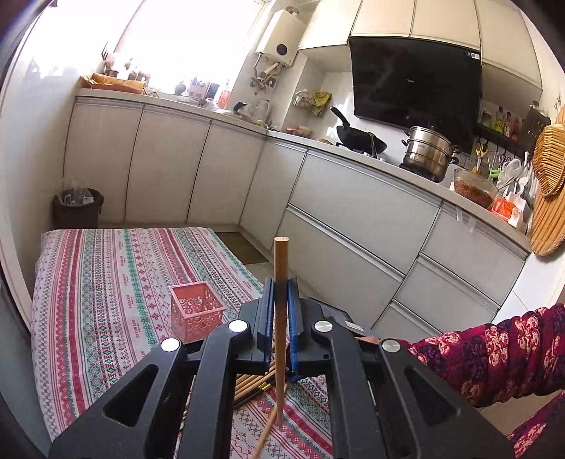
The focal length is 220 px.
Operator: So how far is pixel column 222, row 276 from the shiny steel pot located at column 429, row 152?
Options: 1063 millimeters | 231 millimeters | 2284 millimeters | 495 millimeters
Robot: 1063 millimeters
Operator: Which one is closer to the lens, the black wok located at column 357, row 139 or the shiny steel pot located at column 429, row 152, in this image?
Options: the black wok | the shiny steel pot
Robot: the shiny steel pot
Operator: What is the distance between the camera and pixel column 376, row 144?
Options: 4238 millimeters | 2155 millimeters | 1096 millimeters
Robot: 1096 millimeters
Operator: what depth is the striped tablecloth located at column 106, row 282 at
Options: 361 millimeters | 708 millimeters
Robot: 361 millimeters
